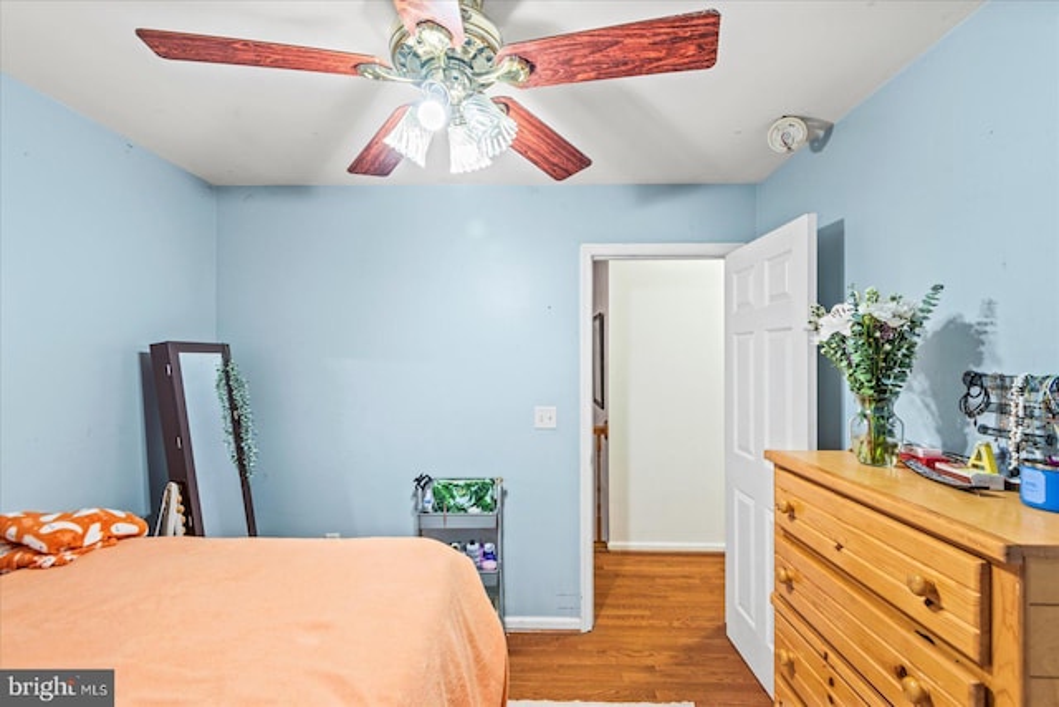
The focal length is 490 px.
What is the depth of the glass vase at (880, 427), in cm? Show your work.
Edges: (879, 397), (879, 467)
True span ~ 19.0 cm
Span in pixels = 467 - 397 = 70 px
Depth = focal length * true span / span in pixels = 490 * 19.0 / 70 = 133.0 cm
